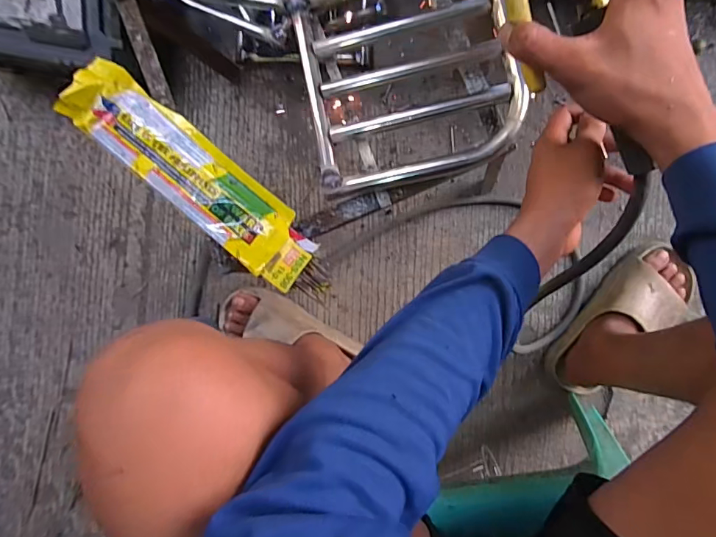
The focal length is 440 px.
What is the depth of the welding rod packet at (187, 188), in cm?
49.4
